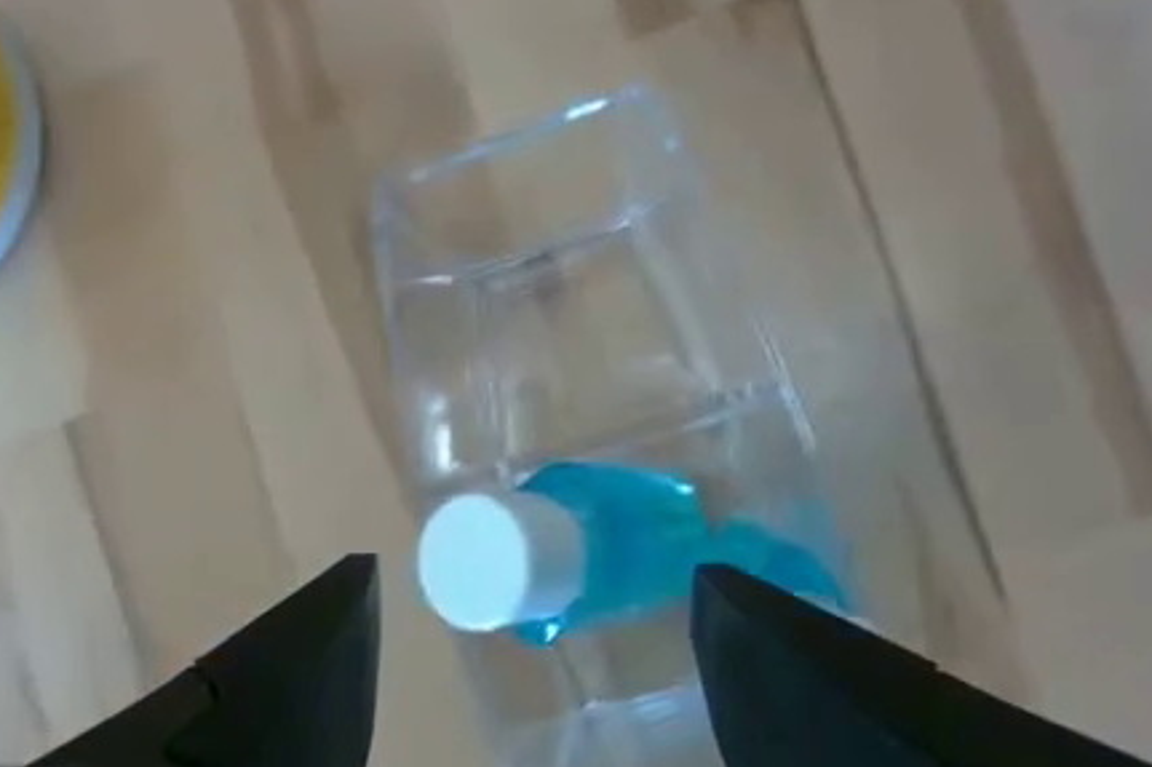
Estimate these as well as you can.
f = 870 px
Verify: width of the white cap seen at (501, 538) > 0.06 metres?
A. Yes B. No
B
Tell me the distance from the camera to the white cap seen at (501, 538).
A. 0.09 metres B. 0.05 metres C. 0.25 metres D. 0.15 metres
D
